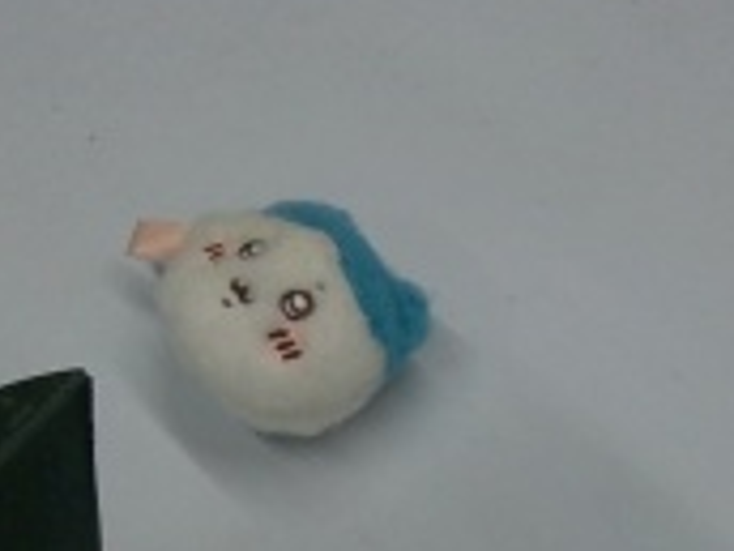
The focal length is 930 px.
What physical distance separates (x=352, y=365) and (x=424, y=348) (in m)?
0.040

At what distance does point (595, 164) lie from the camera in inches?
11.16

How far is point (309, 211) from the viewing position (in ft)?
0.757

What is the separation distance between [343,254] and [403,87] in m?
0.105

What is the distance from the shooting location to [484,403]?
0.757 feet

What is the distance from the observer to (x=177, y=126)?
29.7 centimetres

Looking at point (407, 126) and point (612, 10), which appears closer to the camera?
point (407, 126)

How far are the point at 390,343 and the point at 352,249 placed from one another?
25mm

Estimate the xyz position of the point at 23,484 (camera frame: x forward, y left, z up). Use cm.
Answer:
(6.7, 2.5, -1.5)

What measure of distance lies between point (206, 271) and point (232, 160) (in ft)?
0.250

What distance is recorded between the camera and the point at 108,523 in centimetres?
21.2

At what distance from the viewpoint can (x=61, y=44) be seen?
1.061 ft

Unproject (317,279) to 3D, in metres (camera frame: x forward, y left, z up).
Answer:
(0.212, 0.011, -0.001)

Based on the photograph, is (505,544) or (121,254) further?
(121,254)

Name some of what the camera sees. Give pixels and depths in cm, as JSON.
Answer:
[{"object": "toy", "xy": [288, 326], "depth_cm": 20.6}]

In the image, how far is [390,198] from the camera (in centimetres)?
27.6

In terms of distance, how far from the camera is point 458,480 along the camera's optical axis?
217 millimetres
